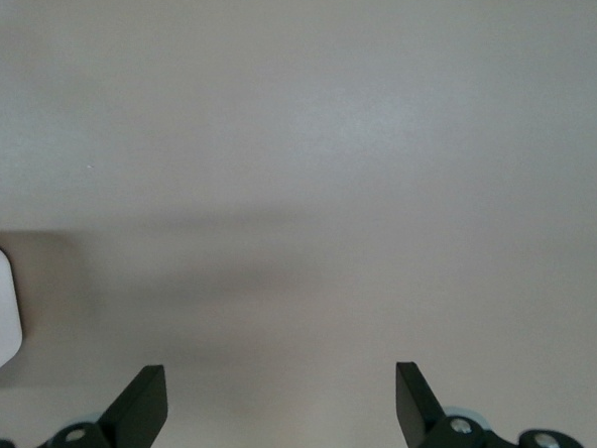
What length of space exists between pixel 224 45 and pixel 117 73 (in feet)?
0.511

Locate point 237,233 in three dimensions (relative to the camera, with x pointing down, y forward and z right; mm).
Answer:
(15, 591, -92)

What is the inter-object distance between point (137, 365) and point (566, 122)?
0.755 metres

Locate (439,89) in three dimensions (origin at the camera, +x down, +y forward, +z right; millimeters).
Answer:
(-193, 554, 202)

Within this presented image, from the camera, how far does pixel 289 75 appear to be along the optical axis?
0.553 meters

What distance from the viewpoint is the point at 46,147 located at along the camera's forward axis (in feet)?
1.871

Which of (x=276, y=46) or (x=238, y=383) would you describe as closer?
(x=276, y=46)

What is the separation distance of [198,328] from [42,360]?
25.7cm

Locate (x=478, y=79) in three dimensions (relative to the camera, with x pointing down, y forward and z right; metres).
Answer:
(-0.207, 0.551, 0.258)

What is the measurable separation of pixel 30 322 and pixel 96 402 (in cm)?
16.5

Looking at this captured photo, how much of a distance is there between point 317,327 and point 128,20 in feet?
1.712

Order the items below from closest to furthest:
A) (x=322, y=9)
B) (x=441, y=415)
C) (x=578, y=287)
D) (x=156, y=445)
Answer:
(x=441, y=415)
(x=322, y=9)
(x=578, y=287)
(x=156, y=445)

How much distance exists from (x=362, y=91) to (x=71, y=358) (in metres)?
0.613

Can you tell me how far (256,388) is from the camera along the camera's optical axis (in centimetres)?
63.4

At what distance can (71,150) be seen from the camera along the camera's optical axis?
0.571 metres

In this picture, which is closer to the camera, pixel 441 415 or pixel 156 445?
pixel 441 415

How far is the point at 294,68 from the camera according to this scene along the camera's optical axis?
0.551 meters

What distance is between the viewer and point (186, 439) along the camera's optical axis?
2.131 feet

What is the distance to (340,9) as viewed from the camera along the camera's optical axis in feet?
1.763

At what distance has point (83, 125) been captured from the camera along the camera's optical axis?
1.854 ft

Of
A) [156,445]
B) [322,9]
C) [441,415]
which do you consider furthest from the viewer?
[156,445]

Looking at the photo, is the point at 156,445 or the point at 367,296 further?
the point at 156,445

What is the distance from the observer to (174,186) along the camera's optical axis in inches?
22.82
